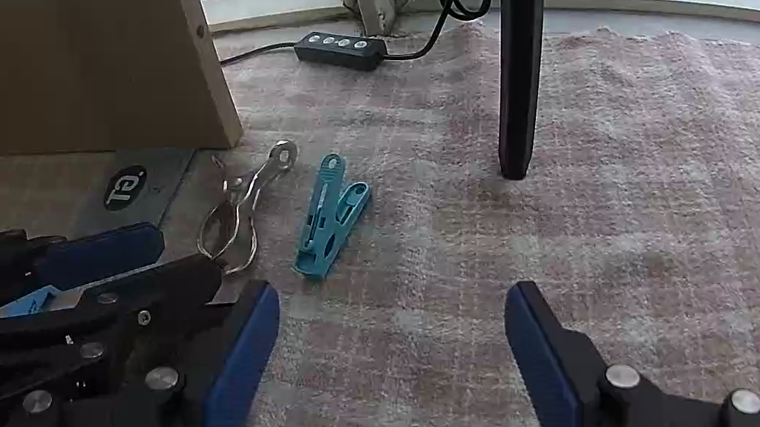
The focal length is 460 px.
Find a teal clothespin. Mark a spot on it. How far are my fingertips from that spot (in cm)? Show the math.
Where the fingertips would meet: pixel (394, 294), depth ≈ 12.9 cm
Teal clothespin: pixel (333, 211), depth ≈ 20.4 cm
Forward = object depth - fingertip depth = 20.4 - 12.9 = 7.5 cm
Right of the fingertips ≈ -2.7 cm
Down from the fingertips ≈ -1.7 cm
Distance = √(forward² + right² + down²) = √(7.5² + (-2.7)² + (-1.7)²) = 8.2 cm
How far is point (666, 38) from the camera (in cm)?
25.9
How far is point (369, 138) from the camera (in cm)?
25.0
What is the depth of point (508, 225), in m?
0.199
